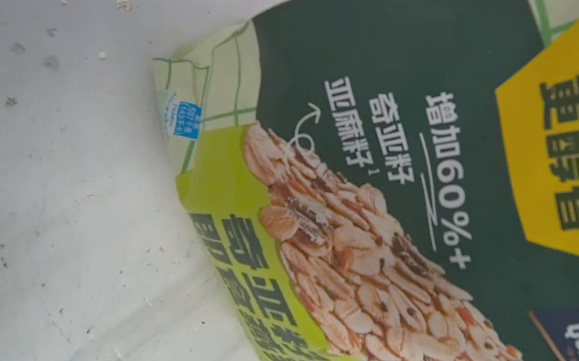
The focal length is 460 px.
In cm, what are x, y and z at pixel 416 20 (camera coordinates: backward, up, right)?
(-7.8, 2.7, 2.3)

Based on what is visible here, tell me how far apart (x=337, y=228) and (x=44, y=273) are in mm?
129

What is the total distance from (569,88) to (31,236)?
0.18m

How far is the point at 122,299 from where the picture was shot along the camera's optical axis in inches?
8.16

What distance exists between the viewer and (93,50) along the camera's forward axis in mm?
192

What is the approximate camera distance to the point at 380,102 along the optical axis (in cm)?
8.9

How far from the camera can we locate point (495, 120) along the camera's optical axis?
7.6 cm

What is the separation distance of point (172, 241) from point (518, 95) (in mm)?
173

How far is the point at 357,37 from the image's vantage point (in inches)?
3.45

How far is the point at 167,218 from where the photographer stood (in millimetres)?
215

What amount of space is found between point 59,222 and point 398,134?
14.8cm

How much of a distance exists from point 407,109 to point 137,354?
0.17 m

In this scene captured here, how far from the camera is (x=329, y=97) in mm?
97

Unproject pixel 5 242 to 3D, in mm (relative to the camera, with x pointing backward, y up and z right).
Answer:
(-183, -19, -96)

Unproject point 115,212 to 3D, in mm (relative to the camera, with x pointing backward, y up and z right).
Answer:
(-202, -11, -67)

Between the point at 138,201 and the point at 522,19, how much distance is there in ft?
0.57

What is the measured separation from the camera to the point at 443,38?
0.252ft

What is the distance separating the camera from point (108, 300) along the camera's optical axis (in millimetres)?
204
